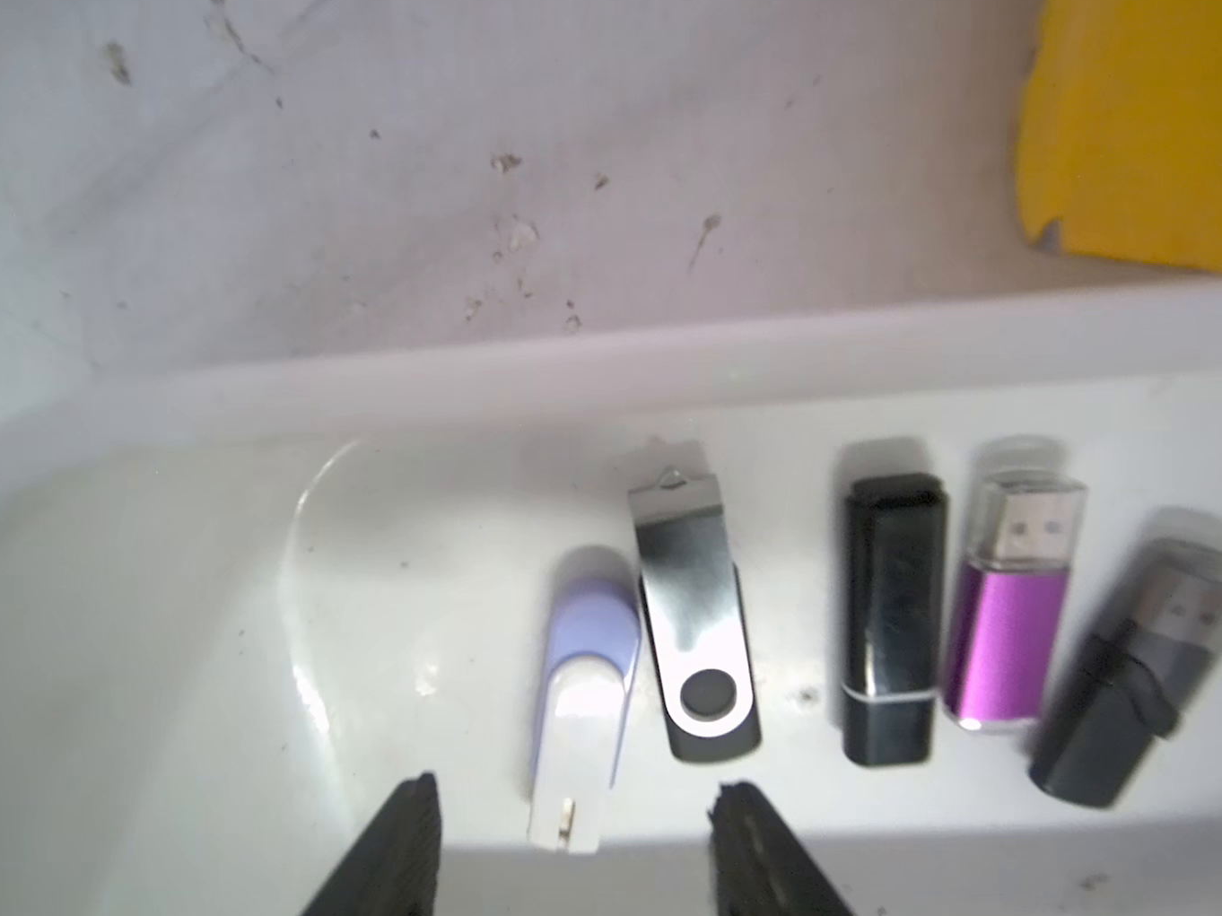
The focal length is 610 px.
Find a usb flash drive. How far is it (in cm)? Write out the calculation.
Location: (1013, 577)
Edge pixels: (982, 729), (1035, 471)
Span in pixels = sqrt((1035 - 982)**2 + (729 - 471)**2) = 263 px
True span ~ 4.9 cm
Depth = focal length * true span / span in pixels = 610 * 4.9 / 263 = 11.4 cm
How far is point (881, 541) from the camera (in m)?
0.109
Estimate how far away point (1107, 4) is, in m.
0.081
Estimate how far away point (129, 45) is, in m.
0.098
